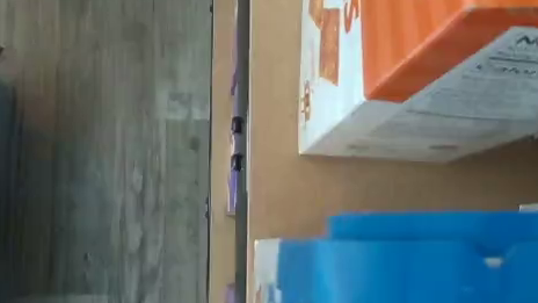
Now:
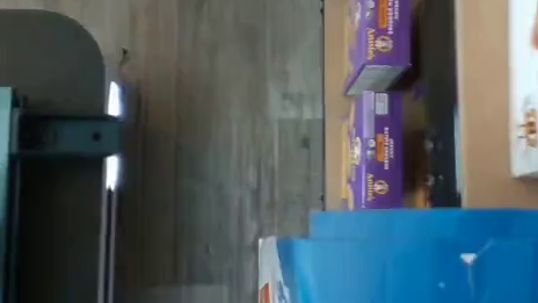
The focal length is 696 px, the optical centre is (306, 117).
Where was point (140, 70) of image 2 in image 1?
[17, 68]
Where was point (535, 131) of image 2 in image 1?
[308, 104]
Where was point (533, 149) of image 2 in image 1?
[308, 122]
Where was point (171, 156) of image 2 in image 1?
[48, 158]
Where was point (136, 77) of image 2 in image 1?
[12, 76]
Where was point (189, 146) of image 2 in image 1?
[69, 148]
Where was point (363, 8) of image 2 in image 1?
hidden
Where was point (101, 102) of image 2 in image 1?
out of view
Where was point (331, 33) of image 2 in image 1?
[219, 31]
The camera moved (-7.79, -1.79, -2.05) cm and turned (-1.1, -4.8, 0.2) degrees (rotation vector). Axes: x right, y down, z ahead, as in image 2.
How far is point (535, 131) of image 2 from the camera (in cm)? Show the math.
Same point in image 1: (308, 104)
Lens distortion: small
Corrected for the turn = (308, 104) rotated by (1.1, 4.8, -0.2) degrees = (366, 90)
Shift in x = 366 - 535 = -169 px
Pixels from centre = 366 - 306 = 60 px
Depth = (focal length × move right - pixels from centre × move ahead) / shift = (696 × (-7.79) - 60 × (-2.05)) / (-169) = (-5421.84 - (-123)) / (-169) = -5298.84 / (-169) = 31.4 cm
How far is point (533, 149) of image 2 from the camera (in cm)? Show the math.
Same point in image 1: (308, 122)
Lens distortion: small
Corrected for the turn = (308, 122) rotated by (1.1, 4.8, -0.2) degrees = (366, 109)
Shift in x = 366 - 533 = -167 px
Pixels from centre = 366 - 306 = 60 px
Depth = (focal length × move right - pixels from centre × move ahead) / shift = (696 × (-7.79) - 60 × (-2.05)) / (-167) = (-5421.84 - (-123)) / (-167) = -5298.84 / (-167) = 31.7 cm
